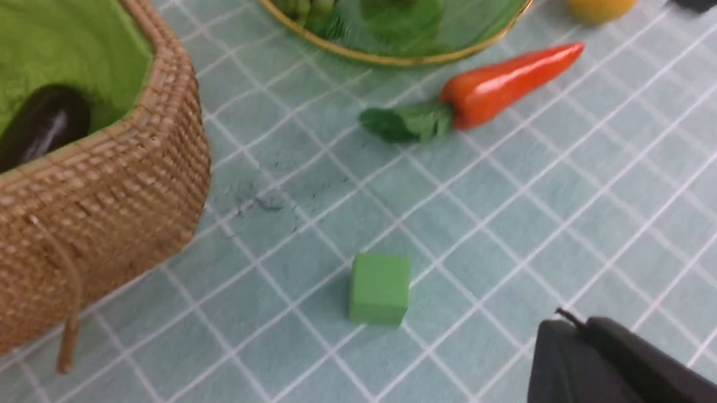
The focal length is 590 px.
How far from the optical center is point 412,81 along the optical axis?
0.489 m

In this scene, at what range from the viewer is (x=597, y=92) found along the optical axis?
515mm

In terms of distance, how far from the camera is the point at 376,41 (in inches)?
18.81

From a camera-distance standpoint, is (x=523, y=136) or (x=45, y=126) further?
(x=523, y=136)

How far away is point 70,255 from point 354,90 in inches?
10.29

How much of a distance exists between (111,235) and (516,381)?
0.257 metres

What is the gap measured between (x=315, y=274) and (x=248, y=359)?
0.239 ft

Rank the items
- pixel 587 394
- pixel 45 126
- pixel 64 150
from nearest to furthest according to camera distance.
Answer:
pixel 587 394
pixel 64 150
pixel 45 126

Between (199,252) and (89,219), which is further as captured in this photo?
(199,252)

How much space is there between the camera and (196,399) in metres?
0.350

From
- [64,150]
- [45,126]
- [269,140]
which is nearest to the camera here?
[64,150]

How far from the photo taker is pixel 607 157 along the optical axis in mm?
483

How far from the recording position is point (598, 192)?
1.524 feet

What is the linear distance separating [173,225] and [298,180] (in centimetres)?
11.9

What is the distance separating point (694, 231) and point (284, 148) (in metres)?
0.313

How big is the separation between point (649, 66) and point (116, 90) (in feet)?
1.445

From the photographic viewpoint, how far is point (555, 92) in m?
0.509

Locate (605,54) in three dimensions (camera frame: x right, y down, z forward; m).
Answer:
(0.218, -0.130, 0.536)

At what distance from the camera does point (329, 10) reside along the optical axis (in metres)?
0.473

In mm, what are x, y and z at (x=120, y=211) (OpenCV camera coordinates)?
(-121, 5, 301)

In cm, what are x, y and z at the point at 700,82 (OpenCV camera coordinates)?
(29.5, -10.2, 52.6)

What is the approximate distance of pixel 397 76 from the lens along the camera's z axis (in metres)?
0.493

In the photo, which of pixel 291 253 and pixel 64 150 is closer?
pixel 64 150
